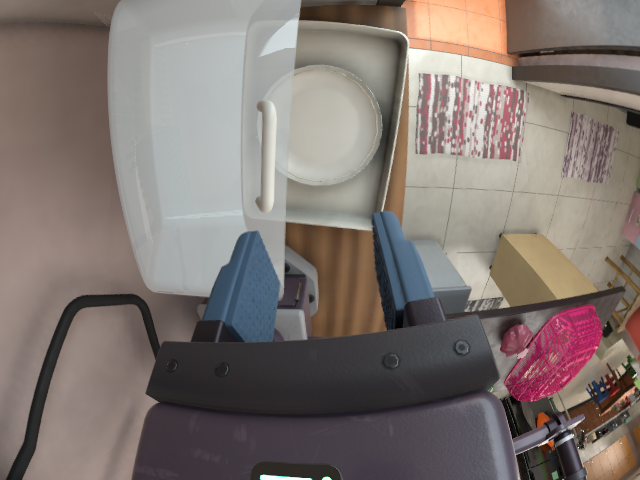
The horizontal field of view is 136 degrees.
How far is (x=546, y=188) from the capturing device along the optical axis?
121.9 cm

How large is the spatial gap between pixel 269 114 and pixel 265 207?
70 millimetres

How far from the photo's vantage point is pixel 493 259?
1.494 m

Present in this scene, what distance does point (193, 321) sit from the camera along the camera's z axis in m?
0.578

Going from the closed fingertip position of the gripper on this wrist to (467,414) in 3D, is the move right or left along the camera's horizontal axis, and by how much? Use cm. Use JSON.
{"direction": "right", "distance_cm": 3.0}

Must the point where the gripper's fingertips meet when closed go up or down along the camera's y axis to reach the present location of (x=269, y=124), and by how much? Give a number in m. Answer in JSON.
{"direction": "up", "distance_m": 0.085}

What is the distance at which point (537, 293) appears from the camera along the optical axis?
3.277 ft

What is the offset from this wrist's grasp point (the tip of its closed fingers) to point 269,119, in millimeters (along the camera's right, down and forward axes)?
(-35, -88, 37)

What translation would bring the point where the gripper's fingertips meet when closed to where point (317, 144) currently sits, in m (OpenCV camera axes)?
(-0.005, -0.170, 0.312)

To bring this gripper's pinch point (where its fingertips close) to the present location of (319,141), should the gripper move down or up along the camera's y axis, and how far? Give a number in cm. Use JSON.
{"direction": "up", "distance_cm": 17.5}

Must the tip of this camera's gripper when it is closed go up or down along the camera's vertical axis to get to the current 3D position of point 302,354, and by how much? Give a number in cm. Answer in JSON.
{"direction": "down", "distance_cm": 2.3}

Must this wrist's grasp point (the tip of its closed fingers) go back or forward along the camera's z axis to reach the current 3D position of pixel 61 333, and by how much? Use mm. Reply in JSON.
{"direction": "forward", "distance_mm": 54}

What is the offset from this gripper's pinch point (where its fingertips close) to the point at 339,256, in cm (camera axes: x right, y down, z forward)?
(4.3, 3.1, 46.1)

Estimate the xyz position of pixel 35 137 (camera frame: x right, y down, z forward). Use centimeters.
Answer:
(-33.9, -12.2, 17.3)

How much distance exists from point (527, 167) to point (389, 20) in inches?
53.18

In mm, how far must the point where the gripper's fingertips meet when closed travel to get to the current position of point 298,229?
437

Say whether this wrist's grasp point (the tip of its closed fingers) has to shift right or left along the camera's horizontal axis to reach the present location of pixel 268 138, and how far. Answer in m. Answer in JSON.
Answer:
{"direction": "left", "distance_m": 0.036}

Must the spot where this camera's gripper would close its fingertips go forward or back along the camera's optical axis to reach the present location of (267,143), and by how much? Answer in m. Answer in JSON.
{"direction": "forward", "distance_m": 0.045}

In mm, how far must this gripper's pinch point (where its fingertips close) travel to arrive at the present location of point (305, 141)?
357

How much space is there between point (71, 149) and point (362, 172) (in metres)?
0.486
